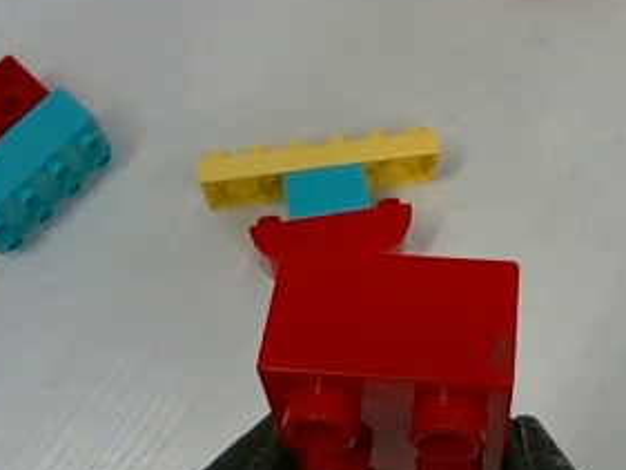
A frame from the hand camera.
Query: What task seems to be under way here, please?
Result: A gripper seems to be holding a toy brick, perhaps to stack or assemble it with others.
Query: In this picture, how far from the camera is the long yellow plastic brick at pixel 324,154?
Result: ~34.7 cm
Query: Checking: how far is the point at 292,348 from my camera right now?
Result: ~10.5 cm
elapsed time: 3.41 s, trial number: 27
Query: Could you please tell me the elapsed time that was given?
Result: 3.41 s
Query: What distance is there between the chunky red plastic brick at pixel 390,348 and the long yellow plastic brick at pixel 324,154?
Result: ~24.8 cm
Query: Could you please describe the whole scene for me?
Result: Several toy building bricks in red, yellow and blue are on a pale surface. A large-looking red brick is close to the camera at the bottom, with dark gripper parts just visible on either side of it. Beyond it are a curved red piece, a small blue piece and a long yellow brick, and another blue brick and a red one are at the left edge.
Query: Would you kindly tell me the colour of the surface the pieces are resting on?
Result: White or pale grey
